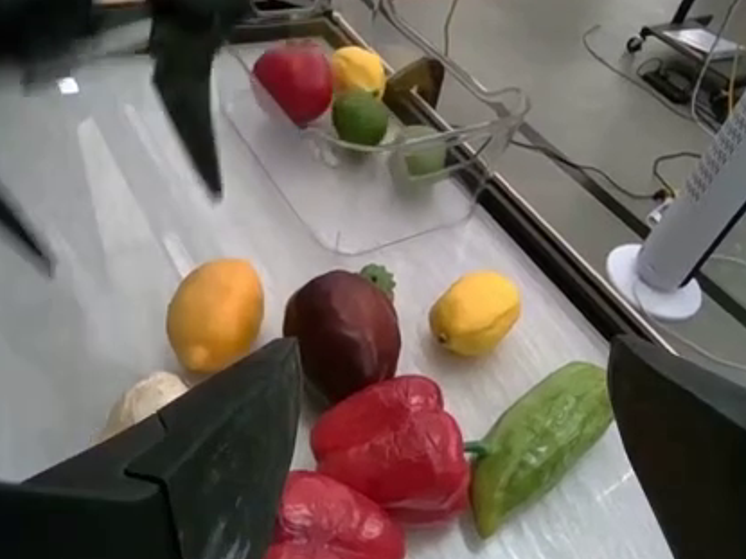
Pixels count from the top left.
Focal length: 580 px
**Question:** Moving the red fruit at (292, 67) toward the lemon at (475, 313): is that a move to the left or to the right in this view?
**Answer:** right

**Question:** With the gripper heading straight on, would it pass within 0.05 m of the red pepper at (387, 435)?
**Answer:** no

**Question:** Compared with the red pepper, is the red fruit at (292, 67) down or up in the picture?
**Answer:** up

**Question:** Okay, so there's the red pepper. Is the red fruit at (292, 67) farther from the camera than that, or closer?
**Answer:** farther

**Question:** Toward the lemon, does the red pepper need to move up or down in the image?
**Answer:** up

